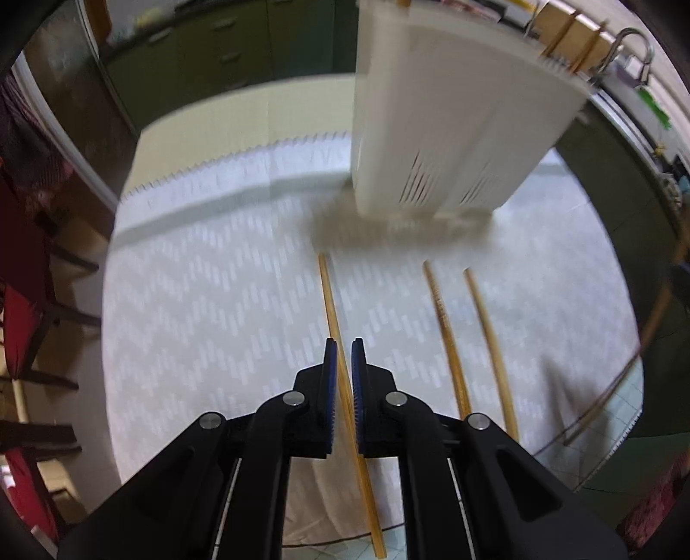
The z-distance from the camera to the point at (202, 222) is twenty centimetres.
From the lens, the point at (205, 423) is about six centimetres away.
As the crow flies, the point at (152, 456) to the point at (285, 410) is seventeen centimetres.
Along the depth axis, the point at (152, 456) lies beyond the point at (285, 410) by six centimetres.
